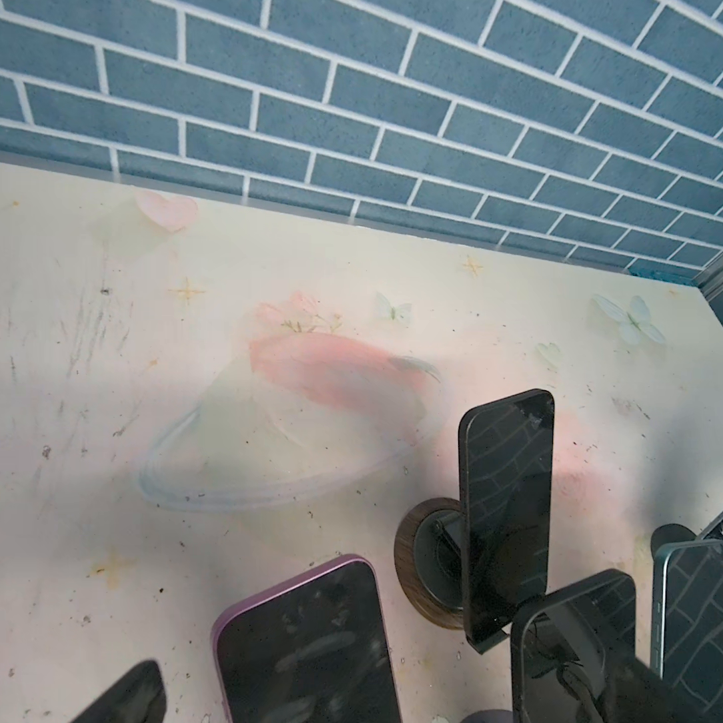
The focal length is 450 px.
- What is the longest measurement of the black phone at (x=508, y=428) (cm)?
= 15.2
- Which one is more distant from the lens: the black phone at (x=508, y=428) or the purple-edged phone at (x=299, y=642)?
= black phone
